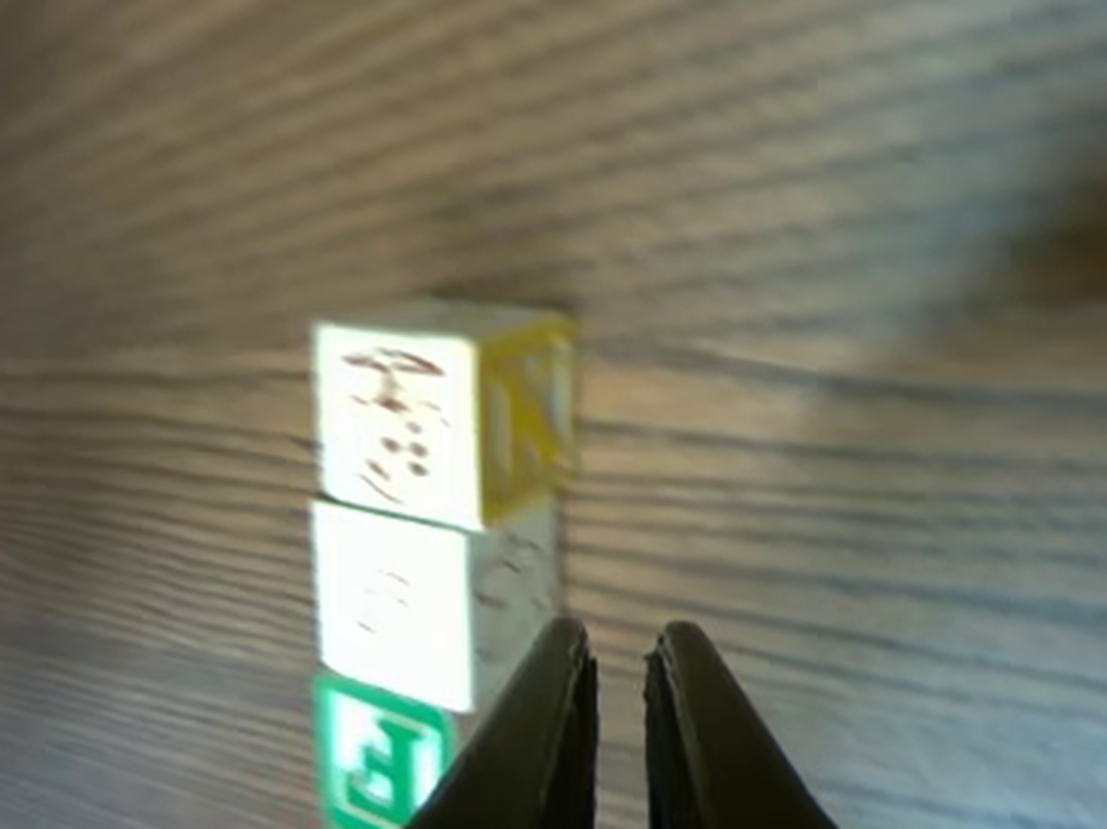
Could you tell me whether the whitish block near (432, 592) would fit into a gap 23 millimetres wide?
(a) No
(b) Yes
(a) No
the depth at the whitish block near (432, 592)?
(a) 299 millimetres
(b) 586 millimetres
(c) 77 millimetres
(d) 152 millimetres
(d) 152 millimetres
